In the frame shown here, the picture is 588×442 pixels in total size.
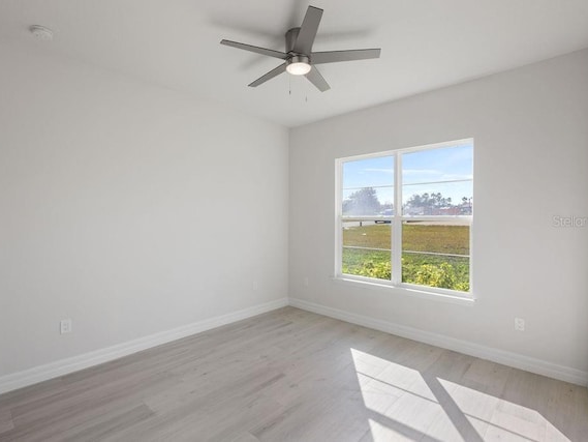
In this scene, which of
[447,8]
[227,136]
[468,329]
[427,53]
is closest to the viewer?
[447,8]

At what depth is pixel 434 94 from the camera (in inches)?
139

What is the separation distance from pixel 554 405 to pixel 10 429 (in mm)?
3851

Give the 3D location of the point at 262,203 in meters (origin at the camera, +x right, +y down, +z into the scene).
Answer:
(-0.46, -0.26, 4.60)

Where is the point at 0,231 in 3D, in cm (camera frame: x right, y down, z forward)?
(-235, 8, 243)

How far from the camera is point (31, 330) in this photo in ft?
8.45

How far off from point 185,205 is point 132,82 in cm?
139

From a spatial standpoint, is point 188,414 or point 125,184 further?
point 125,184

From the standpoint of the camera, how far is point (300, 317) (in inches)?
174

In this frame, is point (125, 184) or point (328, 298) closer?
point (125, 184)

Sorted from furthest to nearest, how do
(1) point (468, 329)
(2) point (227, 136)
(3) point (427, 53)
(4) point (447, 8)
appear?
(2) point (227, 136) > (1) point (468, 329) > (3) point (427, 53) > (4) point (447, 8)

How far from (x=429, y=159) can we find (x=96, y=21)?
3436 millimetres

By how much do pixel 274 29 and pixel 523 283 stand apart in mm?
3102

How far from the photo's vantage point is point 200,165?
150 inches

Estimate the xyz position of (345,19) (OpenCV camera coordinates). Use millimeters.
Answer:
(367, -1444, 2269)

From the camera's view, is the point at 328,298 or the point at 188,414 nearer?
the point at 188,414

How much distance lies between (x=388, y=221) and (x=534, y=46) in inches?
84.6

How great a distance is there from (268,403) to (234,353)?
94 cm

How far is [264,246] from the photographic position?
4.62 m

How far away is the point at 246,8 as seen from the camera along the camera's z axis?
2150 mm

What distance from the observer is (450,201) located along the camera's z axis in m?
3.55

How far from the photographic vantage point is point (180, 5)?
6.98 feet

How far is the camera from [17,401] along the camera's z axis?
91.7 inches
